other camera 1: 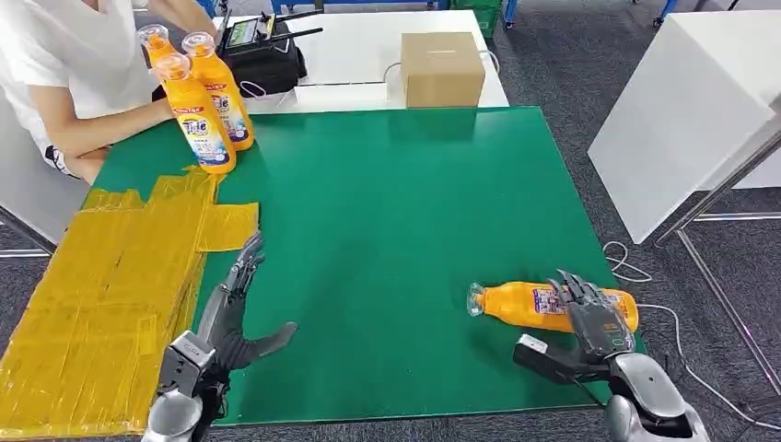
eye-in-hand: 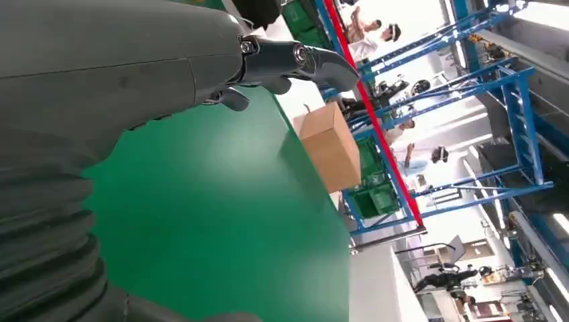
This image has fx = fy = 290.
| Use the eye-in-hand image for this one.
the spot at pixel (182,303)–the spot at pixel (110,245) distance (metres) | 0.107 |
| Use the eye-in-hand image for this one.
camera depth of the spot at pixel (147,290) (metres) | 0.292 |
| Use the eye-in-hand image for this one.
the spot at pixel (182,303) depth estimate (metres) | 0.323 |
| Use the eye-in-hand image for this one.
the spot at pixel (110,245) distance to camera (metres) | 0.274 |
